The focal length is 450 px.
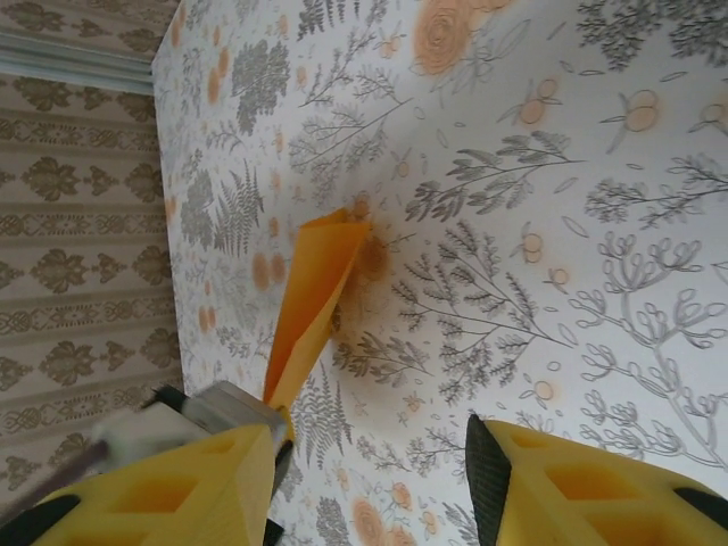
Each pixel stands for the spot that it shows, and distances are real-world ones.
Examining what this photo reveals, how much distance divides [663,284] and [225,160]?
18.02 inches

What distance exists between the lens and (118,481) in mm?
68

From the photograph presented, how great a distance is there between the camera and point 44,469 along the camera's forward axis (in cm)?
64.6

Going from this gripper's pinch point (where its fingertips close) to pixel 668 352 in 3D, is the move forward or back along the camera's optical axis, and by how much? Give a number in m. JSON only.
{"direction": "forward", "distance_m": 0.073}

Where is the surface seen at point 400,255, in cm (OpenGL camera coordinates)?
(2.1, 1.1, -28.2)

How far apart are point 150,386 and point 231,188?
428 millimetres

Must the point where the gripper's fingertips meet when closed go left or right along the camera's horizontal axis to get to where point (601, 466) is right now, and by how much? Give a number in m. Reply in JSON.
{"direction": "right", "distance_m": 0.036}

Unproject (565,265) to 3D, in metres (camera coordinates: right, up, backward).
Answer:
(0.088, 0.003, -0.196)

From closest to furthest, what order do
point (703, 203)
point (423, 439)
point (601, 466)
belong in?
point (601, 466) → point (703, 203) → point (423, 439)

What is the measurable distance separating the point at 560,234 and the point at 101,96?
79.2 cm

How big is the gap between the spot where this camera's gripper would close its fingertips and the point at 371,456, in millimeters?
253

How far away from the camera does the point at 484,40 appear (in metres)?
0.22

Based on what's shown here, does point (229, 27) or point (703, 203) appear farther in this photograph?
point (229, 27)

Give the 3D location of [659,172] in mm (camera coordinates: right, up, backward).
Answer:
(109, 37, -164)

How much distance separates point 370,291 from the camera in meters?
0.31

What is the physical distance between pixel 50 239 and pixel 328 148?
56.4cm

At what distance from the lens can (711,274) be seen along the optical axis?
0.15 m

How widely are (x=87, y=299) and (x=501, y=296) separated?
0.69 metres

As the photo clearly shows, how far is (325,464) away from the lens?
0.38m

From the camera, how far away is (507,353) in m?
0.22

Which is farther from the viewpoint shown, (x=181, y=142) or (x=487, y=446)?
(x=181, y=142)

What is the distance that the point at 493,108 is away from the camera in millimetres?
219

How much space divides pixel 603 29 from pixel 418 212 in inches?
5.00

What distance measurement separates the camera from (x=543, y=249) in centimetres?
20.4

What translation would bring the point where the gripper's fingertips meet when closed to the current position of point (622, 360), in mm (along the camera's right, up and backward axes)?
(103, 0, -86)

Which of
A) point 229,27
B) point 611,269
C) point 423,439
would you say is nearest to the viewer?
point 611,269

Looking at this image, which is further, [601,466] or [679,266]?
[679,266]
